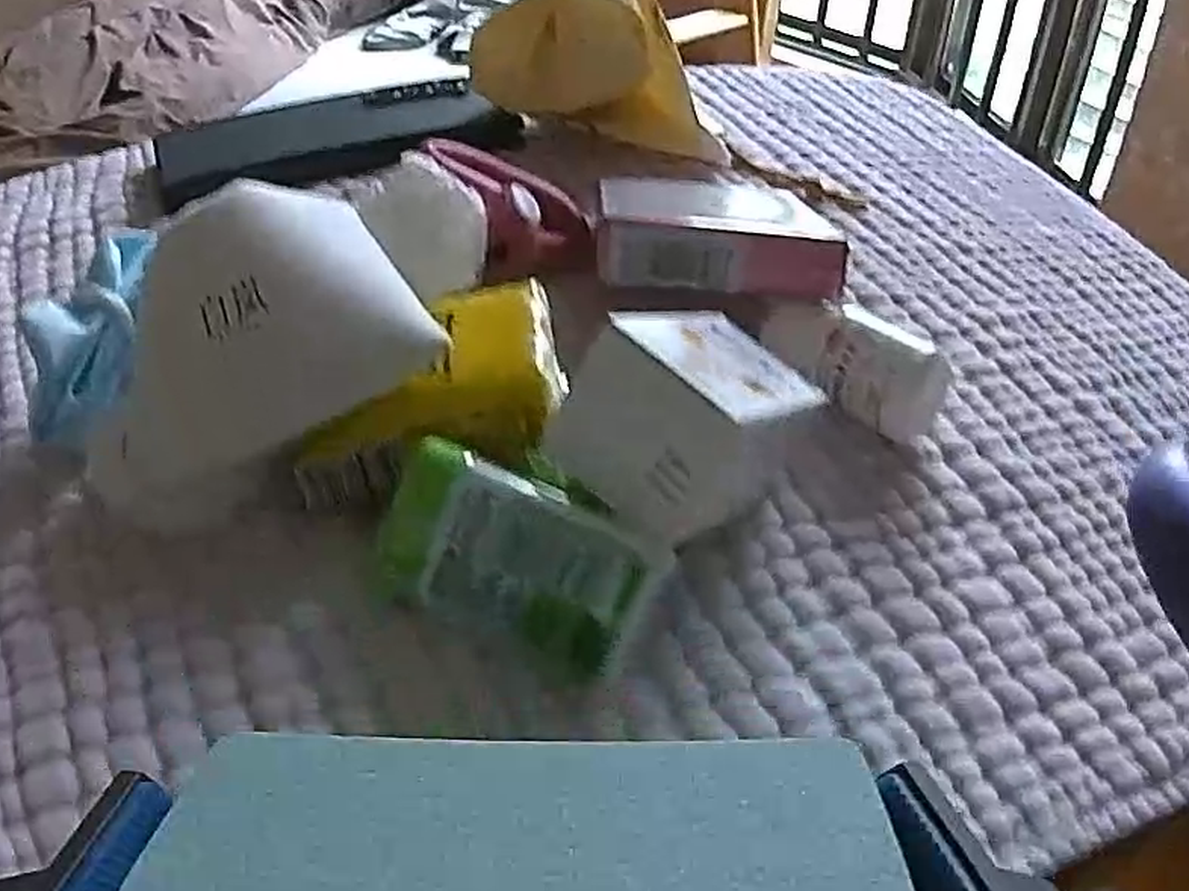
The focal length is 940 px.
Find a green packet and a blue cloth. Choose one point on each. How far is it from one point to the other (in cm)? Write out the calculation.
Green packet: pixel (490, 546), depth ~ 19.9 cm
Blue cloth: pixel (79, 341), depth ~ 23.3 cm
Difference in the image plane ~ 12.8 cm
Depth difference = 23.3 - 19.9 = 3.4 cm
Distance = sqrt(difference in the image plane**2 + depth difference**2) = sqrt(12.8**2 + 3.4**2) = 13.2 cm
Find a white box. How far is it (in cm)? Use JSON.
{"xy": [684, 416], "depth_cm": 18.7}
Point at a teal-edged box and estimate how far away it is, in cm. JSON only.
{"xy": [339, 881], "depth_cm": 9.6}
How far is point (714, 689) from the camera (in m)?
0.202
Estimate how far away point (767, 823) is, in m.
0.101
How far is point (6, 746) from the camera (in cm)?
18.7
